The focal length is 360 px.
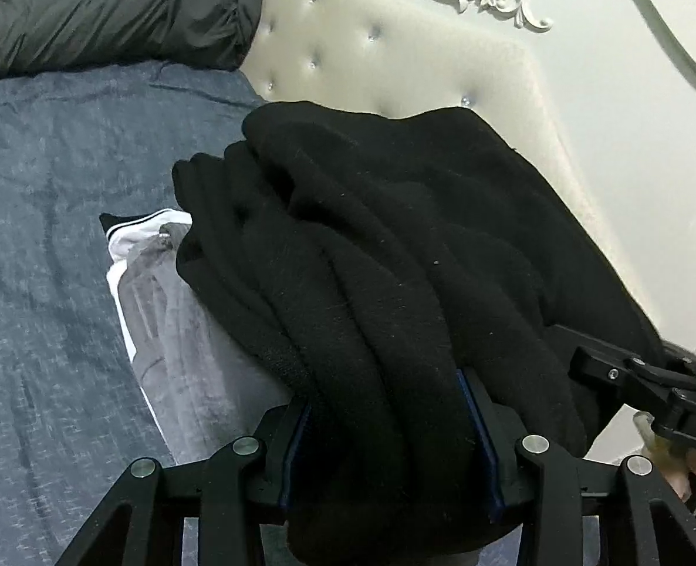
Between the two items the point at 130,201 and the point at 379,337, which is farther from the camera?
the point at 130,201

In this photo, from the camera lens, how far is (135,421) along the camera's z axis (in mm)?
247

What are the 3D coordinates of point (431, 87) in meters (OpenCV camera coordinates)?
(0.103, -0.255, 0.405)

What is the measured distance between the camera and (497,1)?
0.311m

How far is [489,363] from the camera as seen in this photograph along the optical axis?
0.108 meters

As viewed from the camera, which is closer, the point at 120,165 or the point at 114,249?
the point at 114,249

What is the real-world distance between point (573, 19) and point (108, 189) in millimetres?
607

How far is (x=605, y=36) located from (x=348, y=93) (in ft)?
1.244

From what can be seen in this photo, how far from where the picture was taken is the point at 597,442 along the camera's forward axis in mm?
357

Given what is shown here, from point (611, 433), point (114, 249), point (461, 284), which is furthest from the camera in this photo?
point (611, 433)

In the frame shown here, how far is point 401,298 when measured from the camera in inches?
3.88

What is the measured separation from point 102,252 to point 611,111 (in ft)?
1.909

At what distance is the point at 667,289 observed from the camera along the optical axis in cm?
27.1

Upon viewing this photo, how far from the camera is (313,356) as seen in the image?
0.298 ft

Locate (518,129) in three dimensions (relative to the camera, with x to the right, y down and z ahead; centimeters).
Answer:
(19.2, -17.6, 34.6)

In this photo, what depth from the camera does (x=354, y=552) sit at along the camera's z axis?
8.1cm

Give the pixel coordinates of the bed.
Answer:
[5, 290]

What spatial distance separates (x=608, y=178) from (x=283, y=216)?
0.361m
